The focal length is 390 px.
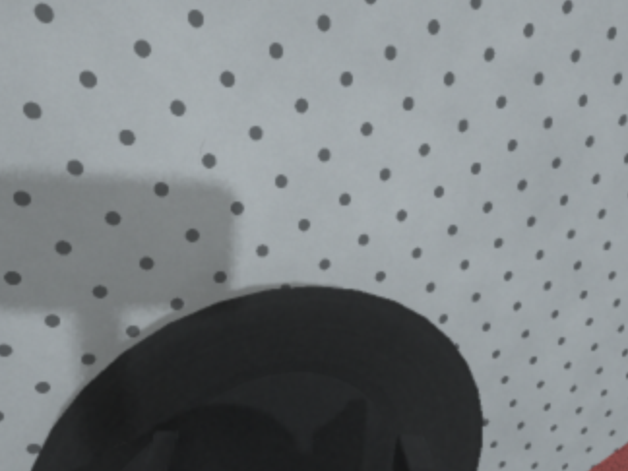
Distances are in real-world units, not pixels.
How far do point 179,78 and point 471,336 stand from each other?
158mm

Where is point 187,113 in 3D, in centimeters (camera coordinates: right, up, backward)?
(-3.9, 3.7, -11.9)

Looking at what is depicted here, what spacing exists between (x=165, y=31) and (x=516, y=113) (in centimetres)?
12.9

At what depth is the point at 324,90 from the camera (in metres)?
0.133

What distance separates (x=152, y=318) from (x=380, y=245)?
8.9 centimetres

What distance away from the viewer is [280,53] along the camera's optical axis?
12.5cm

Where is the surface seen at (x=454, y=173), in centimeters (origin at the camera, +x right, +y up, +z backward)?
(5.3, 2.3, -15.7)

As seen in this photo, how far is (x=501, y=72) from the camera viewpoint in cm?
15.5

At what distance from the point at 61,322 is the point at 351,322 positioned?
0.324ft

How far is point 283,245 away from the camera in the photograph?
0.455 feet

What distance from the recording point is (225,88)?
0.399 feet

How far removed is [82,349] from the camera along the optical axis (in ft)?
0.396

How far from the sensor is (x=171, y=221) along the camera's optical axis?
0.123m

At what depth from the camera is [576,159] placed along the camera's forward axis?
0.177m
